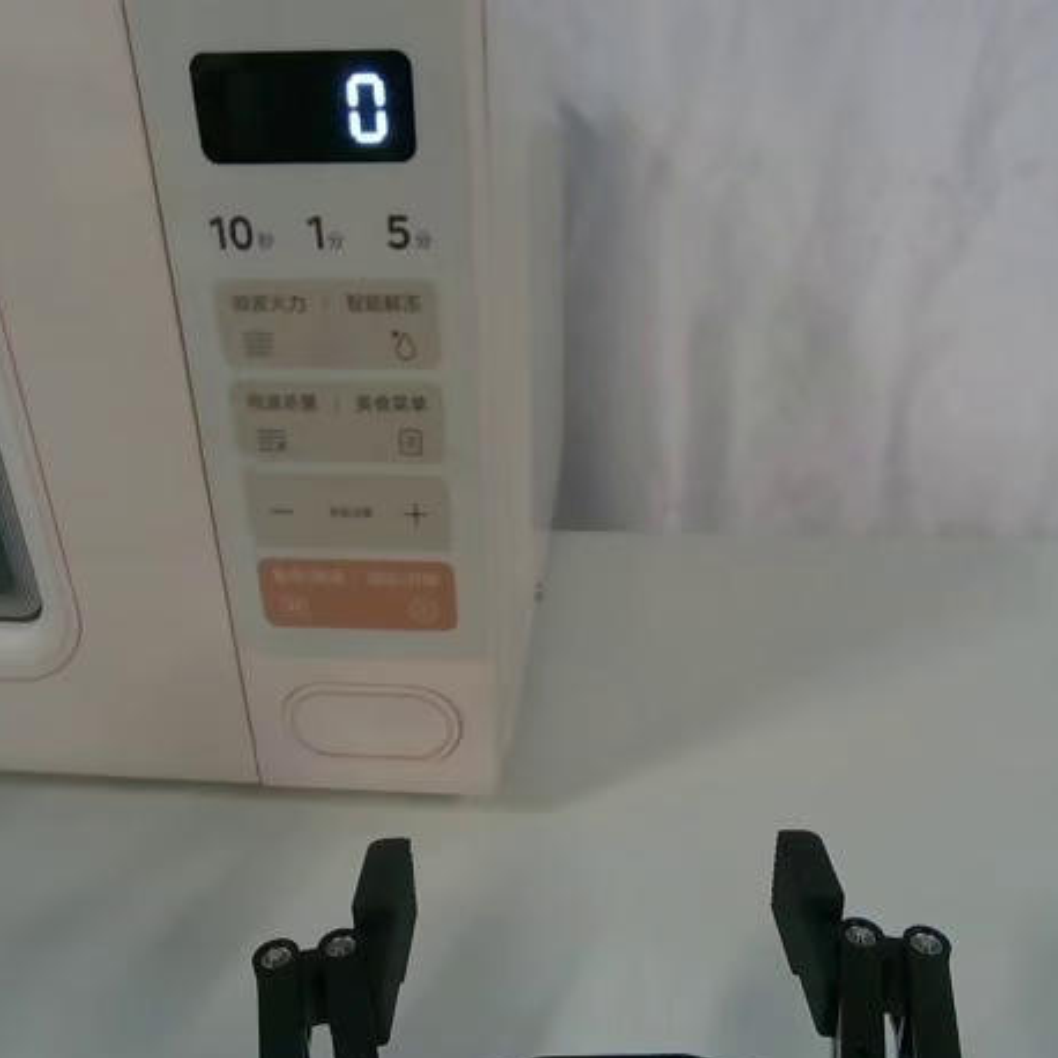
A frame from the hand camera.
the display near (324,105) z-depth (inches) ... 8.4
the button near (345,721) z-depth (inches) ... 11.5
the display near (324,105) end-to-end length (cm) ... 5.2
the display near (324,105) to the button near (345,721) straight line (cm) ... 17.8
